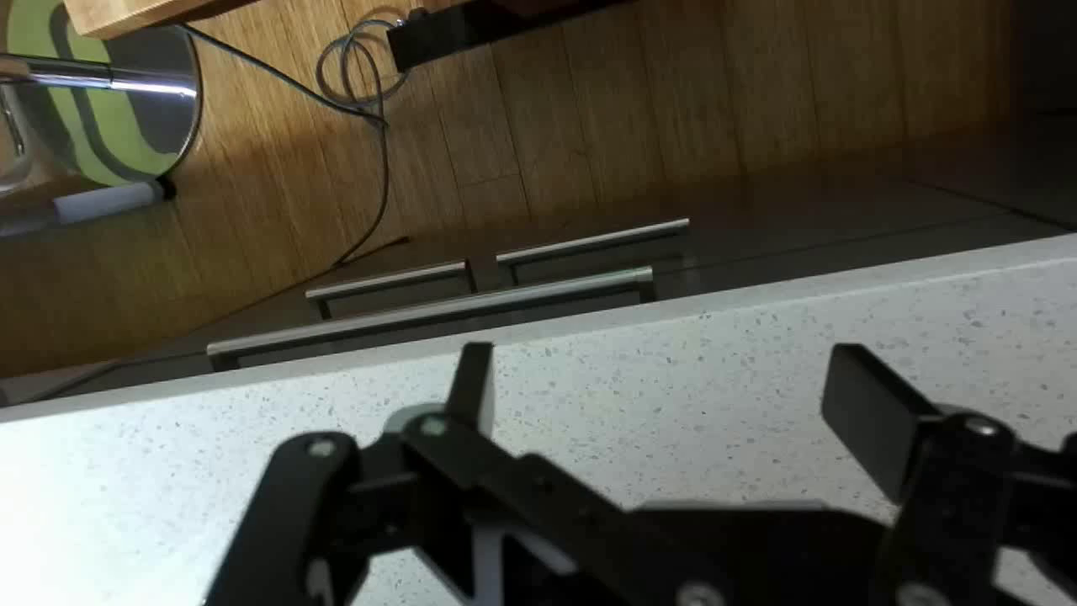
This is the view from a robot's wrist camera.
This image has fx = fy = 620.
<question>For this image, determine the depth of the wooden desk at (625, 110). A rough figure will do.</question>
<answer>Approx. 115 centimeters.</answer>
